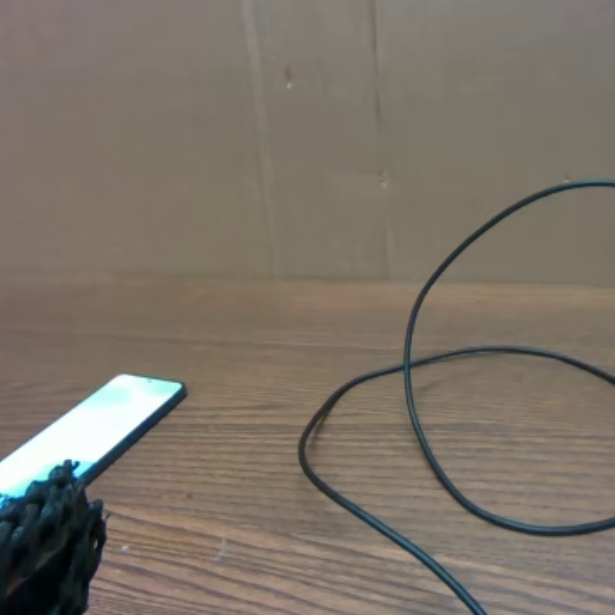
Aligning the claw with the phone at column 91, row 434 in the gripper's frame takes 0.22 m to the left and 0.19 m down.
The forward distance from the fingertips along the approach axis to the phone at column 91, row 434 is 0.26 m.
